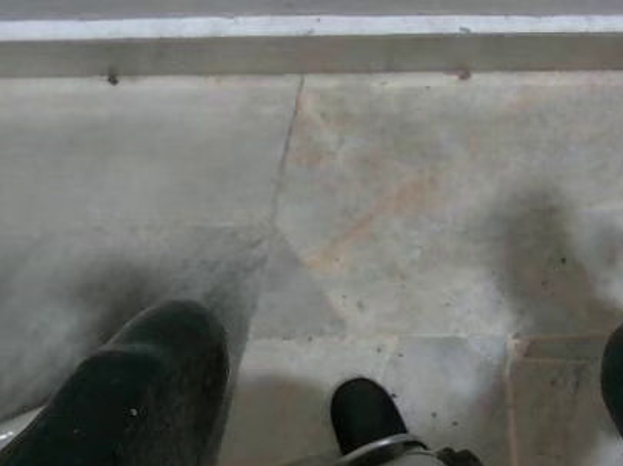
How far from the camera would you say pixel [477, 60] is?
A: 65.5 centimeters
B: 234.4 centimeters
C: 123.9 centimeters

A

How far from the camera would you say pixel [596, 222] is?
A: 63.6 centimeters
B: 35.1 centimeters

A

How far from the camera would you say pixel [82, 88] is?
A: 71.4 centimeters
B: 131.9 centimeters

A

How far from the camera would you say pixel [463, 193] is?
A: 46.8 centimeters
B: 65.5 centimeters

B

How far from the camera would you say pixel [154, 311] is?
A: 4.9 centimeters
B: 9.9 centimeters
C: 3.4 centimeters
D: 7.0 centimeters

B

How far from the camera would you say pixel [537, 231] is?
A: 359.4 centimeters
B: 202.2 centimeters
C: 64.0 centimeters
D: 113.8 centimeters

C

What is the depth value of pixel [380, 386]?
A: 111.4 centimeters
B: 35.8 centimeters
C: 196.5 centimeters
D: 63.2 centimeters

D

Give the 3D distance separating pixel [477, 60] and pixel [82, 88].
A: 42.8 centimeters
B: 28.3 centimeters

A

